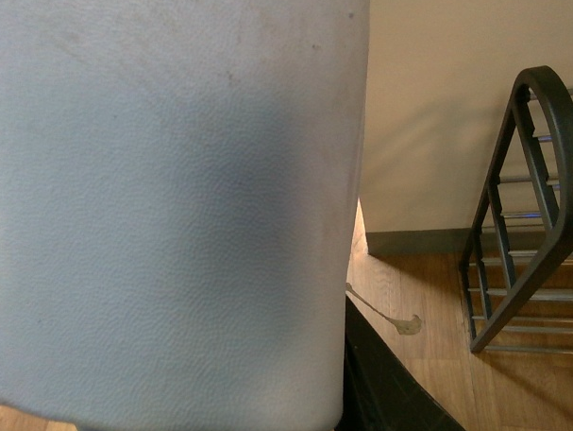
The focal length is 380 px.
Looking through the camera, the surface at 469,62 is about 38.4 cm away.
Going straight from the surface at 352,167 to the surface at 457,273 covers 74.7 cm.
Comparing the surface at 352,167 and the surface at 450,383, the smaller distance from the camera belongs to the surface at 352,167.
Ranking the surface at 236,350 and the surface at 457,273 by depth, the farther comes out as the surface at 457,273.
The real-world distance between the surface at 236,350 and the surface at 193,412 is approximately 1.1 cm.
